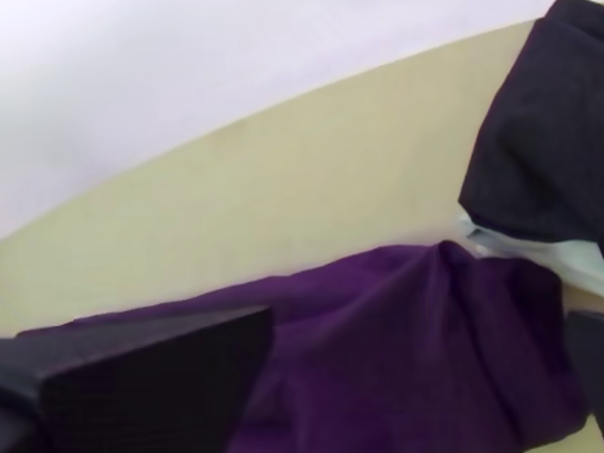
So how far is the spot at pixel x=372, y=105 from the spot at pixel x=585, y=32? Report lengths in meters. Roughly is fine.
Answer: About 0.21 meters.
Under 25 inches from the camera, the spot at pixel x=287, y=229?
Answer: yes
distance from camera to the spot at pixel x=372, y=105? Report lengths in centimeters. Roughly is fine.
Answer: 42 centimeters.
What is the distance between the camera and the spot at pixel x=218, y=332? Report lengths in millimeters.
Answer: Depth: 85 millimeters.
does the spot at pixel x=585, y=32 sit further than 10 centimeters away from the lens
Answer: yes
